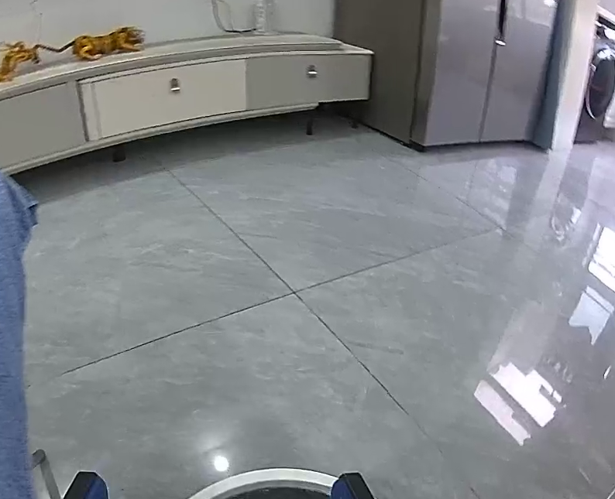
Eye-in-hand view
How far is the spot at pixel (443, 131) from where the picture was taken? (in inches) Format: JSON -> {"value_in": 77.2}
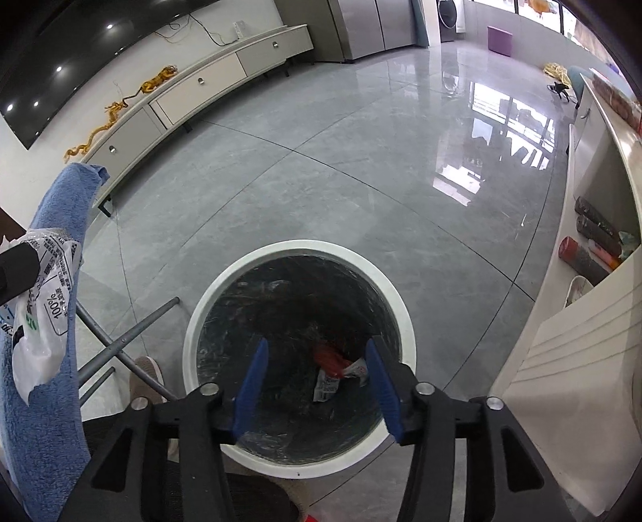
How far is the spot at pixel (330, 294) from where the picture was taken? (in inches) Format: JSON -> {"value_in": 13.3}
